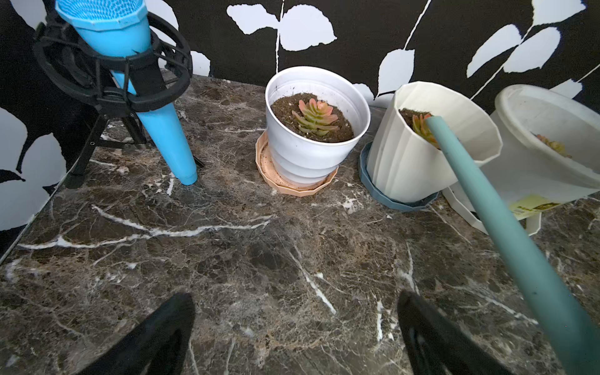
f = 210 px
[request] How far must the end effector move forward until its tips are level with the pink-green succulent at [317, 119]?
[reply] 212 mm
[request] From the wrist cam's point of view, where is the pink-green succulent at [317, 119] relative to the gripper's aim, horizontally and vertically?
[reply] right by 30 mm / up by 34 mm
